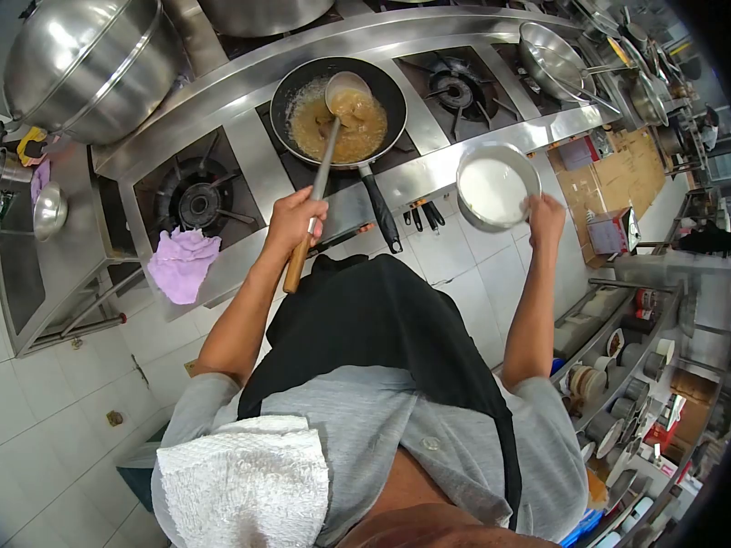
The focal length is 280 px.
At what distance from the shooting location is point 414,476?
0.144m

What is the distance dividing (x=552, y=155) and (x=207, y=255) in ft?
6.553

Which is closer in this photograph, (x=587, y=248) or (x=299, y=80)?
(x=299, y=80)

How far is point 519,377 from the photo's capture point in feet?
1.149

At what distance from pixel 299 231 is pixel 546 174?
178.0cm

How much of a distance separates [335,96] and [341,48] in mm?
186

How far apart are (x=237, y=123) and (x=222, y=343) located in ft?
1.800

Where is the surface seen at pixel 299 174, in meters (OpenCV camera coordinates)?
(-0.144, -0.223, 0.587)

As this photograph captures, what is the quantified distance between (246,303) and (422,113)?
59.8cm

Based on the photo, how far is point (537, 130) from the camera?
0.648 m

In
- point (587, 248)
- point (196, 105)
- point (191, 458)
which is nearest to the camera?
point (191, 458)

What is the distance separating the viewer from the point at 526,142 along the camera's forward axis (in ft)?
2.208

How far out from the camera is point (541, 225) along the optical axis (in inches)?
14.42

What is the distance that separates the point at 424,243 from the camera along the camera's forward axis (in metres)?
1.357

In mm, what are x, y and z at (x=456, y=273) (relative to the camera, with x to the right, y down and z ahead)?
(472, -2, 1403)

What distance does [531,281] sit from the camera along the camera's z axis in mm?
388

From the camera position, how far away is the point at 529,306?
0.375 meters

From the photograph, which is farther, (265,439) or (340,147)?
(340,147)

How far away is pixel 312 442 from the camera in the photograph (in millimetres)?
151

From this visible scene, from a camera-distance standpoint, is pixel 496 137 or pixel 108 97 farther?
pixel 496 137

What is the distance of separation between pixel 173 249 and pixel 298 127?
404 millimetres

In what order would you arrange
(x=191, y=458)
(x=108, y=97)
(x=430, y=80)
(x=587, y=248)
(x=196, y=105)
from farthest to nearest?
(x=587, y=248)
(x=430, y=80)
(x=196, y=105)
(x=108, y=97)
(x=191, y=458)

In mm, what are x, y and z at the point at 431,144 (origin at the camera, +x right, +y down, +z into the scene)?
(167, -312, 621)
